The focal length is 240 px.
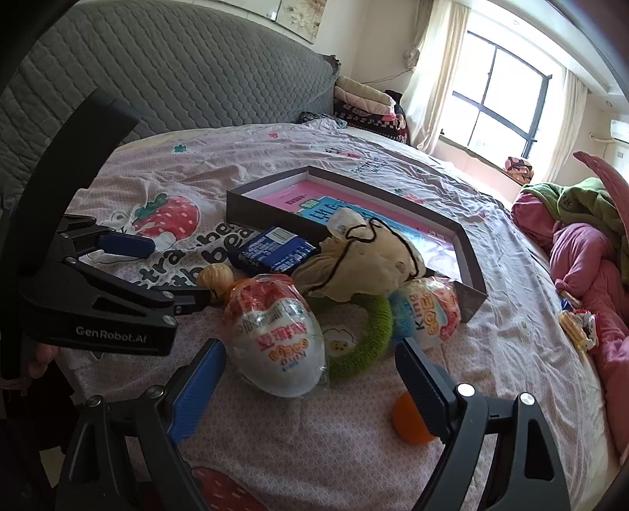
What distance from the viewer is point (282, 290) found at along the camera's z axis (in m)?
0.128

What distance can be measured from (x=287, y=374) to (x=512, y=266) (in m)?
0.503

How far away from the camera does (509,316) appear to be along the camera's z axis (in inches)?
9.50

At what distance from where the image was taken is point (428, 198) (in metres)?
0.532

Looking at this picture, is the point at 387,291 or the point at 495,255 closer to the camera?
the point at 387,291

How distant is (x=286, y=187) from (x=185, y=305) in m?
0.298

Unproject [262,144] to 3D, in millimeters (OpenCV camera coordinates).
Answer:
(-135, -356, 577)

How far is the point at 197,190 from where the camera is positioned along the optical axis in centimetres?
32.6

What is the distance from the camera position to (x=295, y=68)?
99.9 centimetres

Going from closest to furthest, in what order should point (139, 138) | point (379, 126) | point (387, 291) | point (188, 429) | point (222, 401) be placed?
point (188, 429)
point (222, 401)
point (387, 291)
point (139, 138)
point (379, 126)

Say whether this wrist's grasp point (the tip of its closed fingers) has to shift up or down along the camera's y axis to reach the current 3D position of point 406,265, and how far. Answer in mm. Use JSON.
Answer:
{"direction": "up", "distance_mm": 44}

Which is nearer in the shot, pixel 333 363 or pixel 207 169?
pixel 333 363

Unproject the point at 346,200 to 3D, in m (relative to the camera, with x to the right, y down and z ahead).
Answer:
(0.058, -0.125, 0.388)

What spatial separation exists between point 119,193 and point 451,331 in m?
0.418

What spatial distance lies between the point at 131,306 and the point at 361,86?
214.1 cm

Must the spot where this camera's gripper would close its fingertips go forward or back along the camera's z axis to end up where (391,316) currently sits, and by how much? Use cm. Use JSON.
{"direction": "forward", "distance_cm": 2.0}

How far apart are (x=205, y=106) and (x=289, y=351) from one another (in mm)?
941

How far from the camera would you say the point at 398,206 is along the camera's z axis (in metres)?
0.393

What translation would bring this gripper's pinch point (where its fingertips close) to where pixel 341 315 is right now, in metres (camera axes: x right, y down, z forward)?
(0.023, -0.005, 0.062)

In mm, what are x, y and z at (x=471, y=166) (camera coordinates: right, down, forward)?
(1871, -1272, 2164)

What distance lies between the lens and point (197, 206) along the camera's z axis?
0.264 m

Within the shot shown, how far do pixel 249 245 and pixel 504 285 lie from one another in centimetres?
36.3

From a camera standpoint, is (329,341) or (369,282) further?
(329,341)

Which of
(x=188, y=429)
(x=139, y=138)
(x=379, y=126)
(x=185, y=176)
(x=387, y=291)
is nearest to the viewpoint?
(x=188, y=429)

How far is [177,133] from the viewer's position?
1.928ft

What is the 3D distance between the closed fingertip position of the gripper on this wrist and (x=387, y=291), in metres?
0.059

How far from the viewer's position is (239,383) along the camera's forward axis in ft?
0.433
